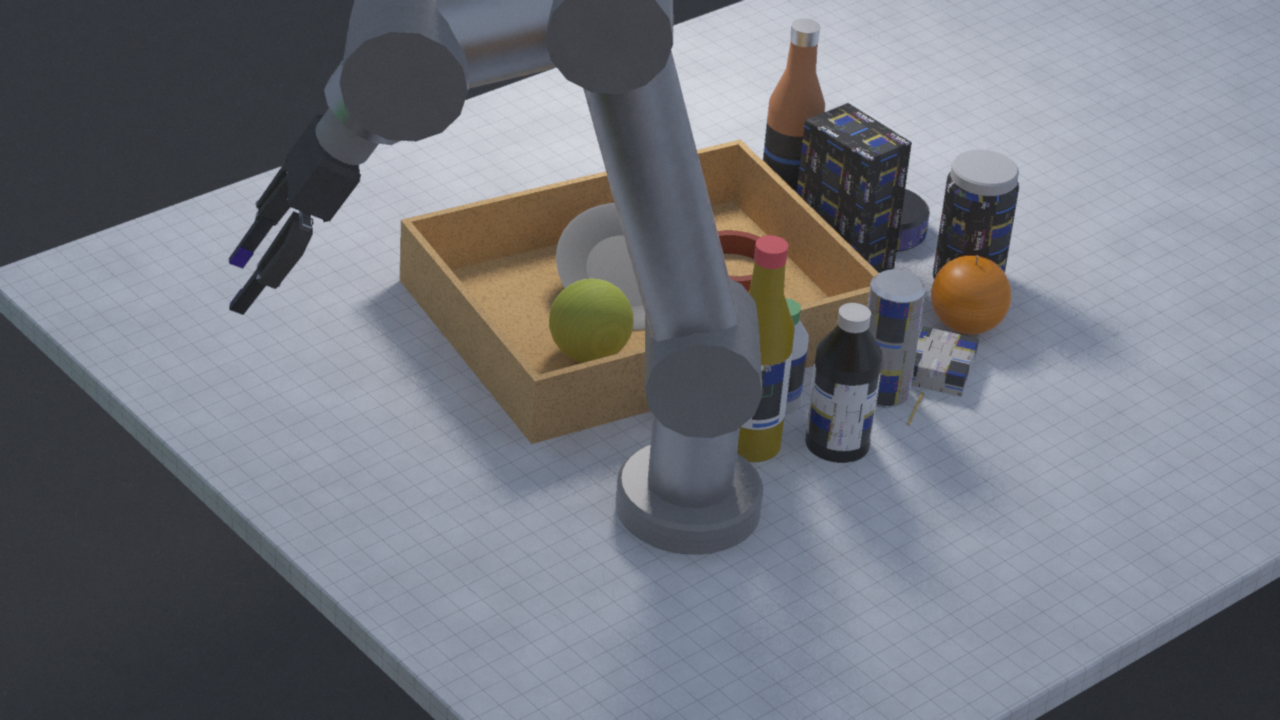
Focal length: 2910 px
The image puts the can near (896, 331) at a depth of 9.2 ft.
The jar near (978, 208) has a depth from the camera of 9.7 ft.
Relative to the camera, the point at (553, 89) sits at a depth of 10.9 ft.
Relative to the camera, the point at (622, 281) sits at a depth of 9.8 ft.
